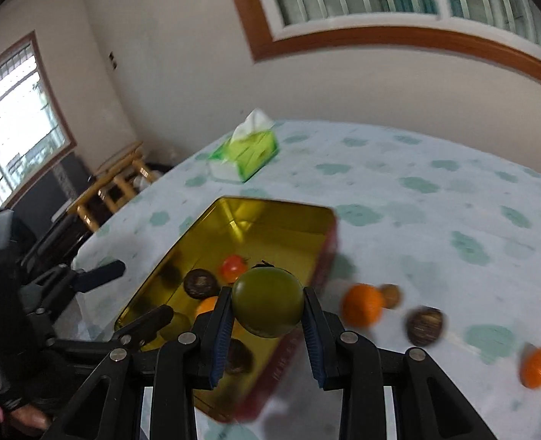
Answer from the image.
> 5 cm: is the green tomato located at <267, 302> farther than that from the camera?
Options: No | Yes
Yes
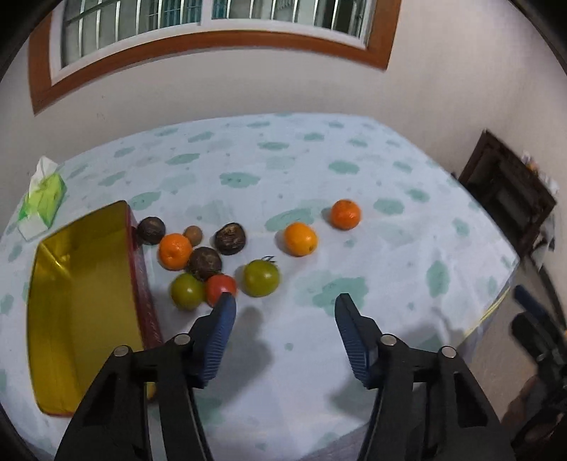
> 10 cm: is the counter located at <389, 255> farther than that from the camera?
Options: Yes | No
Yes
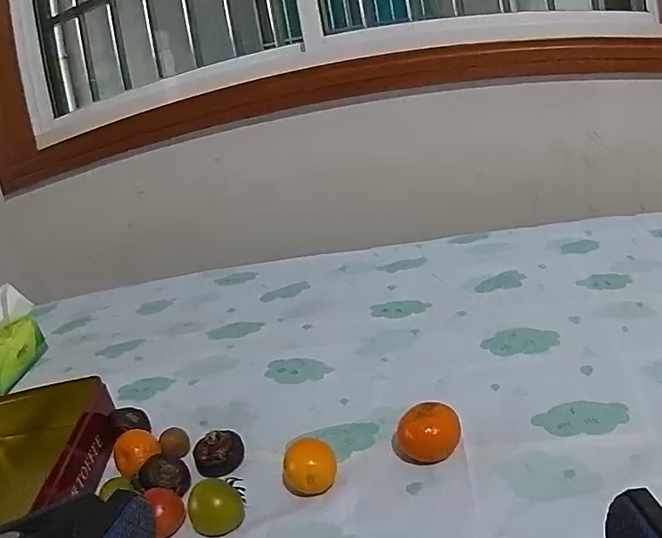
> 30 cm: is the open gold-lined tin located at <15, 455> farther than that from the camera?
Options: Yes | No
Yes
